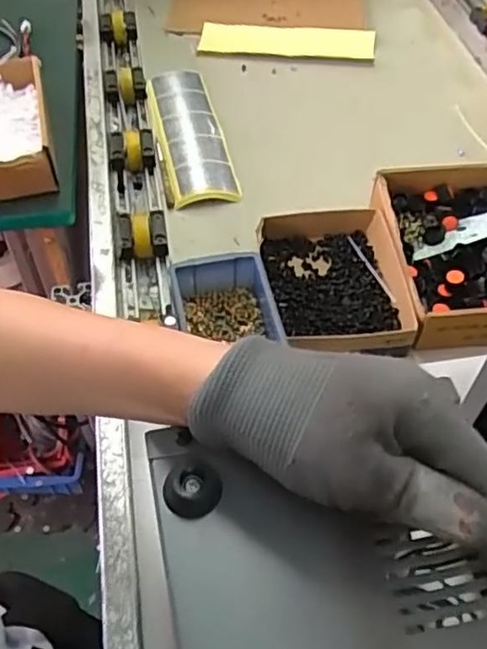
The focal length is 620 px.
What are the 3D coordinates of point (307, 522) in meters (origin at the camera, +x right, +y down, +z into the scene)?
(0.028, 0.086, 0.271)

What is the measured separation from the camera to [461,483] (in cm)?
23.0

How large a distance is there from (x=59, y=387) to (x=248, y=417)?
0.429ft

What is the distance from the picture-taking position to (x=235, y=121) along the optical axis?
3.349ft

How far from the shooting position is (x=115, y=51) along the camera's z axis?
90.7 centimetres

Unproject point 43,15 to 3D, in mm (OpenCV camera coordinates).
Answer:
(-294, -454, 899)

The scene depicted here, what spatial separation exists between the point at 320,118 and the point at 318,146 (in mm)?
45

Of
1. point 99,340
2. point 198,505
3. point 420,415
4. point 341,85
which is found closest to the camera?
point 420,415

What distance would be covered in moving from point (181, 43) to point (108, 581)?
2.887ft

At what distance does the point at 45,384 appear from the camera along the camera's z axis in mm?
324

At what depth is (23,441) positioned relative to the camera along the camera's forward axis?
3.706ft

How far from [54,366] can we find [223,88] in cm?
77.0

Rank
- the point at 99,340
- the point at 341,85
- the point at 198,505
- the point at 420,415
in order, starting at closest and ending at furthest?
the point at 420,415 → the point at 198,505 → the point at 99,340 → the point at 341,85

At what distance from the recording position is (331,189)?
108.5cm

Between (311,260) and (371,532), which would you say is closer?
(371,532)

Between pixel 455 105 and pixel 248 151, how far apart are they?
0.327m

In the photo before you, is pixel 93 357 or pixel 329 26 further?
pixel 329 26

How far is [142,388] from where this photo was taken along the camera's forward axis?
0.277 metres

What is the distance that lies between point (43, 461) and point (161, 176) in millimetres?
590

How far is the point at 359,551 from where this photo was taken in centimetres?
26.4

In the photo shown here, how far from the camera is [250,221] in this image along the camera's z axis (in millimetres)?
738

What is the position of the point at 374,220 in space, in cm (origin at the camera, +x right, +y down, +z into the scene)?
(14.5, -11.5, 69.1)
